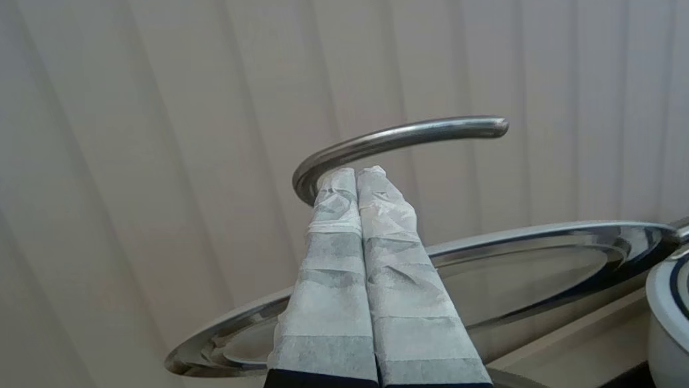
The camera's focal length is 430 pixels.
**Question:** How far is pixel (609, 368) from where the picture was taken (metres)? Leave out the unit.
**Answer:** 0.542

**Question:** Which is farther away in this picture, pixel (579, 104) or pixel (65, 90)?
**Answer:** pixel (579, 104)

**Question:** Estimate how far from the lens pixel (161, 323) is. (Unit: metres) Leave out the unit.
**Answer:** 0.403

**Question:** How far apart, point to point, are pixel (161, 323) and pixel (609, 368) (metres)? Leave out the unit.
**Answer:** 0.531

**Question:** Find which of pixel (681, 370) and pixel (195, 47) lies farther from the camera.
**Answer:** pixel (681, 370)

